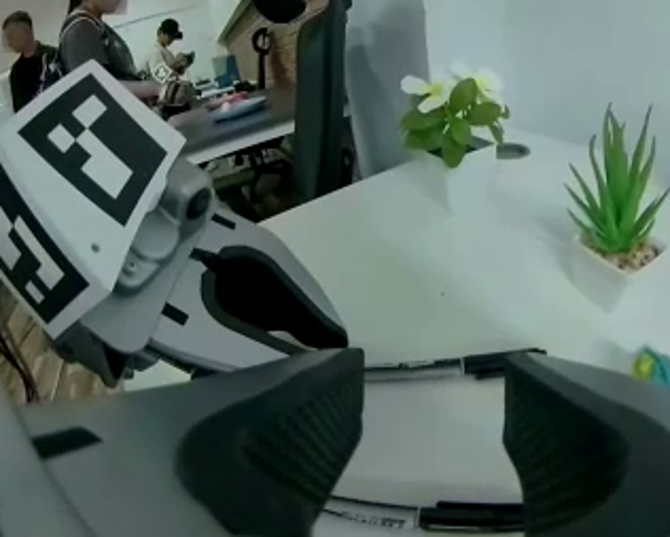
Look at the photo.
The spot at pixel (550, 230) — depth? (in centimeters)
Around 24.8 cm.
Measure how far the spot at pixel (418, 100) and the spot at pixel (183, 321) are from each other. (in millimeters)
Around 233 mm.
